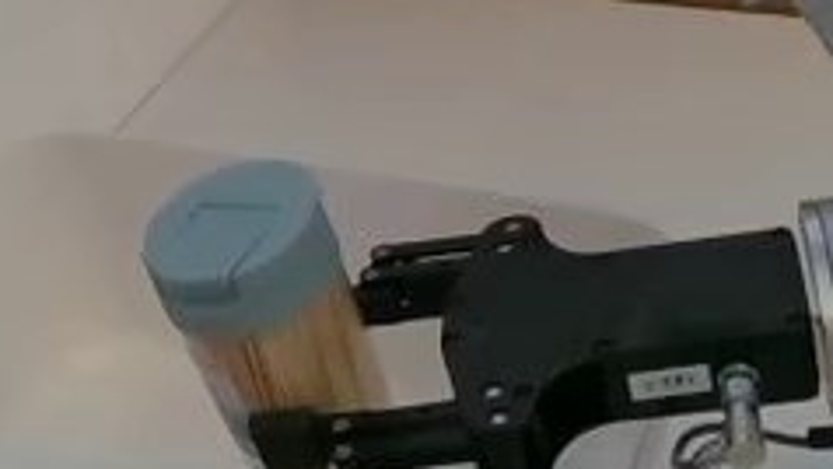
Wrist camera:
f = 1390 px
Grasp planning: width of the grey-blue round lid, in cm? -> About 4.8 cm across.
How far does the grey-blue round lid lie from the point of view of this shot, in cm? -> Somewhere near 36.5 cm.
